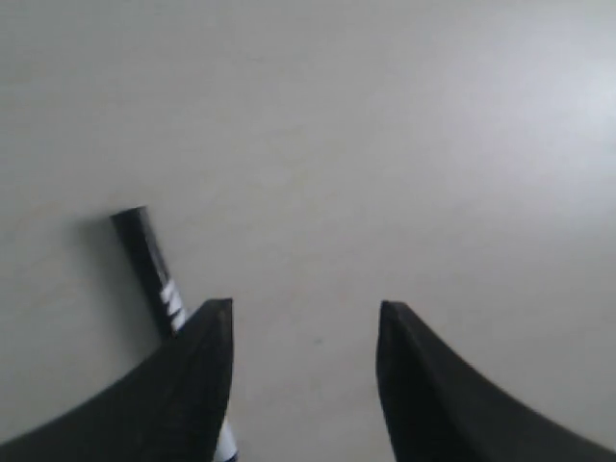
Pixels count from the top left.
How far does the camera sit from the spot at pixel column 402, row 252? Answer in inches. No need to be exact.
It's 12 in away.
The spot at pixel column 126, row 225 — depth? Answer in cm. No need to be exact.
Its depth is about 23 cm.
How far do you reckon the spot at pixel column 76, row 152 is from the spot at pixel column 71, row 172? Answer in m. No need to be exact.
That's roughly 0.01 m.
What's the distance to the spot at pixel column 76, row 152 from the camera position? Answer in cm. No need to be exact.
23 cm from the camera.
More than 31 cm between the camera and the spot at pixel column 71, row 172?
No.
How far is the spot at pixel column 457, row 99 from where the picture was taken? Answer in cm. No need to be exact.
Approximately 32 cm.
